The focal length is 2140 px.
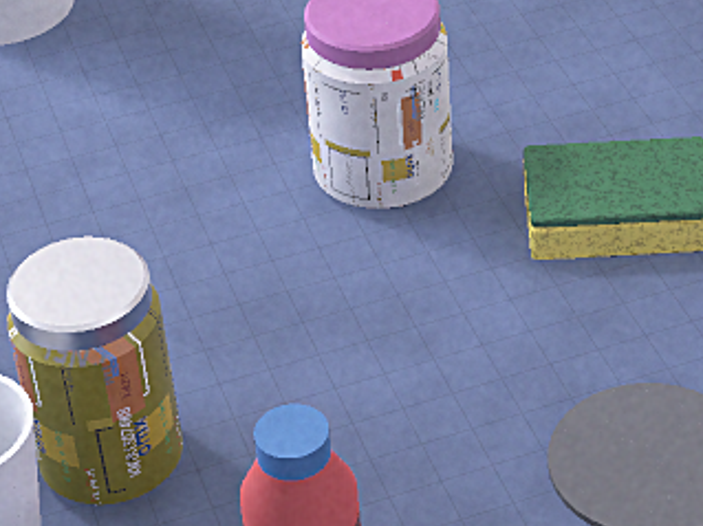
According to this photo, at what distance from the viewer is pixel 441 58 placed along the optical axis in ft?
3.593

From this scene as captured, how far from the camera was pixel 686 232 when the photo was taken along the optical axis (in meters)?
1.087

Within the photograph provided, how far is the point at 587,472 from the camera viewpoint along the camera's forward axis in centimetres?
98.3

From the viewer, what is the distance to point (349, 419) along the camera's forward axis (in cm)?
102.5

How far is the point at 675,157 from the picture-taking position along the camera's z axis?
43.79 inches

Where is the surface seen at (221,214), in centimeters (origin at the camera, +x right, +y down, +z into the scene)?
(-6.9, -2.6, 114.6)

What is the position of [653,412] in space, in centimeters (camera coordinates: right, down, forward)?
(14.2, 7.1, 100.9)

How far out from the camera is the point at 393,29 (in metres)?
1.078

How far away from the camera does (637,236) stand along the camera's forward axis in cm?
108.9

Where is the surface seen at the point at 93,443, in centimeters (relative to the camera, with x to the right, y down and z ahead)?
(-11.4, 8.0, 96.1)

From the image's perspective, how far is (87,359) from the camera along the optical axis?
93.0 centimetres

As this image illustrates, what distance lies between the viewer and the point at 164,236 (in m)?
1.136
